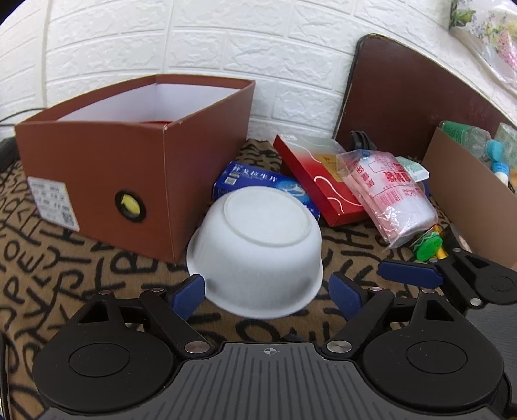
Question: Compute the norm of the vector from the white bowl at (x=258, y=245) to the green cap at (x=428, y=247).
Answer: 198 millimeters

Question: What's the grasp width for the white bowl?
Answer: 103 millimeters

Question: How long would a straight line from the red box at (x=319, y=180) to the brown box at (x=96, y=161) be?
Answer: 202 millimeters

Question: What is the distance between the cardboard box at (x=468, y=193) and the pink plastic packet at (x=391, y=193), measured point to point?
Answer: 205 millimeters

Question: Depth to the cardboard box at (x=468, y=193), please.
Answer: 282 millimeters

